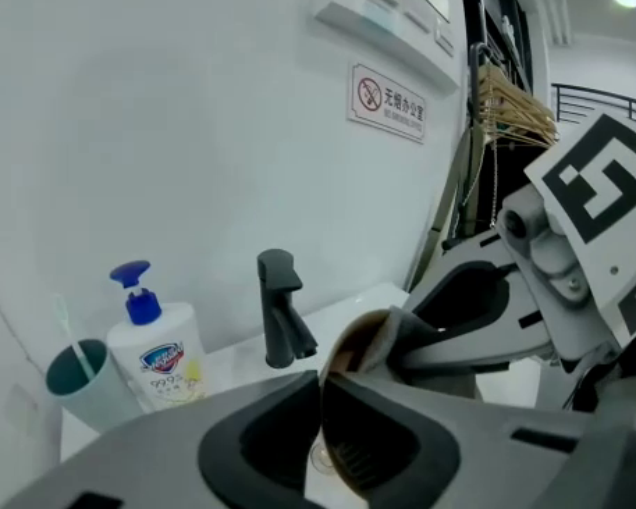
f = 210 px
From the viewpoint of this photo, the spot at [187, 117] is 8.6 inches away.
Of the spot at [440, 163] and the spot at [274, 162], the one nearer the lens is the spot at [274, 162].
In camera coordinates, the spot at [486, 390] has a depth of 10.2 inches.
